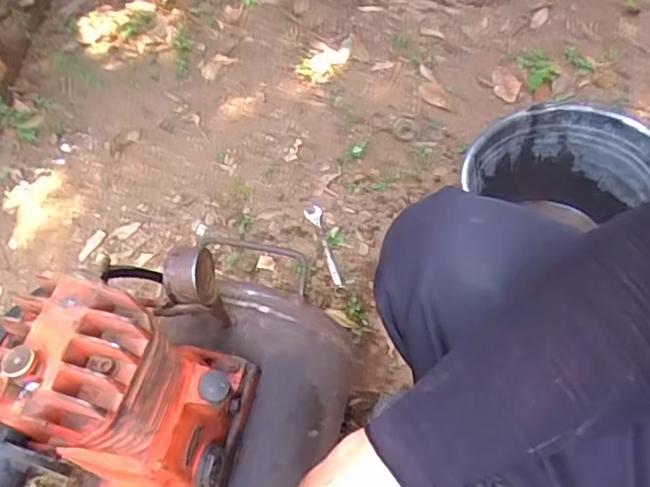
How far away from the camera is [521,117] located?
79.5 centimetres

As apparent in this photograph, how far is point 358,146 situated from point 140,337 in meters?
0.746

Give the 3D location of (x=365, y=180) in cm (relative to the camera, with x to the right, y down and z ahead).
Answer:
(7.1, -11.2, 102.9)

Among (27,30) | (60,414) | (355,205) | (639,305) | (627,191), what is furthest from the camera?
(27,30)

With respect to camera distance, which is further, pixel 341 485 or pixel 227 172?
pixel 227 172

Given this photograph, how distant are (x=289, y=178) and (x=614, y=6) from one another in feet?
2.172

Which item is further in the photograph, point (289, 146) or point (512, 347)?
point (289, 146)

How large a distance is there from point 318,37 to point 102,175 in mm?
501

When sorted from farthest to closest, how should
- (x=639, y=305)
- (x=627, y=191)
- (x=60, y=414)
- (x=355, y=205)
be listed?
(x=355, y=205) → (x=627, y=191) → (x=60, y=414) → (x=639, y=305)

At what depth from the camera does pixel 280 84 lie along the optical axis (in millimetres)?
1141

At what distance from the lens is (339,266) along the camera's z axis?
0.960 metres

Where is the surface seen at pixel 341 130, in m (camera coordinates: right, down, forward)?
(0.032, -0.211, 1.093)

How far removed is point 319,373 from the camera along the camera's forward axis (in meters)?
0.618

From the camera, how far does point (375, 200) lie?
101.1cm

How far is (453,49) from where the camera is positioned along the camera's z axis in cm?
113.2

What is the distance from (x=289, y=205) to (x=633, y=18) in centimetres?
68.7

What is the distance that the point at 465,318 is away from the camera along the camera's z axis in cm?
38.0

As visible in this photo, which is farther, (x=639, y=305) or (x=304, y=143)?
(x=304, y=143)

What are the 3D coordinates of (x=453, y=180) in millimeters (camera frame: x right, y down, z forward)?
(226, -112, 1034)

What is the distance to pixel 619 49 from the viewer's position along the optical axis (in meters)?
1.037

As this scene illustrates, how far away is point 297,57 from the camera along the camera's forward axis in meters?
1.164

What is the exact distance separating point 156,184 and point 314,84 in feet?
1.168

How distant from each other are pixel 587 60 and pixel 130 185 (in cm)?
84.4
